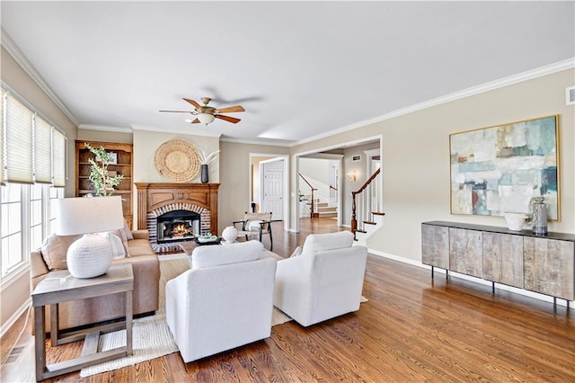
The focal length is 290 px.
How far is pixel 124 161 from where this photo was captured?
259 inches

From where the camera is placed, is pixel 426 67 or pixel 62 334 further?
pixel 426 67

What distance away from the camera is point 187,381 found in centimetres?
190

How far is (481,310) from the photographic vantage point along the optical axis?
303 cm

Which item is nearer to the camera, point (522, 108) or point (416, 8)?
point (416, 8)

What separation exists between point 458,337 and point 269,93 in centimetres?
351

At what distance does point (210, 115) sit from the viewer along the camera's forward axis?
4250 millimetres

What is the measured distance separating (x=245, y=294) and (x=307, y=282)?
620mm

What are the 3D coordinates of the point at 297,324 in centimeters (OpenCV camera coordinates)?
(10, 125, 272)

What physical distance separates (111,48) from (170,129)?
372 cm

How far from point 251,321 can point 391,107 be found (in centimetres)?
401

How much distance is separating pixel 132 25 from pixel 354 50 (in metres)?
1.97

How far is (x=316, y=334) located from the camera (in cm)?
252

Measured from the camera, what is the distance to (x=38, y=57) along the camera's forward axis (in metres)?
2.91

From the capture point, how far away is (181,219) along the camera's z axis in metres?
6.62

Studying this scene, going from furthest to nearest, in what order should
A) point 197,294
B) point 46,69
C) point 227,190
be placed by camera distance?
point 227,190, point 46,69, point 197,294

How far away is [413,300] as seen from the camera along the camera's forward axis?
3.29 metres

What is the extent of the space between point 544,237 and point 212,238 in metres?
4.21

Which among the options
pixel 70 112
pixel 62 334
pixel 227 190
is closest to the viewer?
pixel 62 334

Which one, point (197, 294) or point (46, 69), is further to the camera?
point (46, 69)

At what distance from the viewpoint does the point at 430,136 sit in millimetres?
4492

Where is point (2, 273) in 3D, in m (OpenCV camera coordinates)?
(-2.62, 0.75, 2.63)

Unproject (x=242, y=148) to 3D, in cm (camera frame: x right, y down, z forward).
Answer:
(-123, -116, 778)
